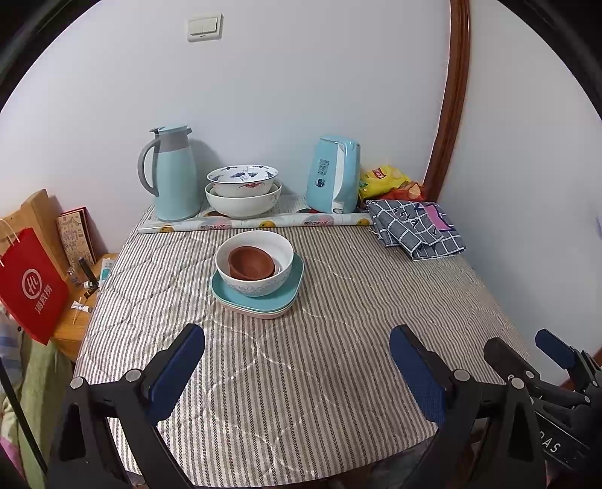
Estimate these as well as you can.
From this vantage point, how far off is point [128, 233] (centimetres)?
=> 65.2 cm from the camera.
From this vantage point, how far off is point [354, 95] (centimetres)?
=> 53.7 cm from the camera.
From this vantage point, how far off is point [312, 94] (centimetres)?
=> 52.2 cm from the camera.
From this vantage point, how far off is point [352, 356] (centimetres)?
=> 31.3 cm from the camera.
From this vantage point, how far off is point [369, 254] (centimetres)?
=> 50.4 cm from the camera.
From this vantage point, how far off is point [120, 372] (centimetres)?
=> 23.8 cm from the camera.
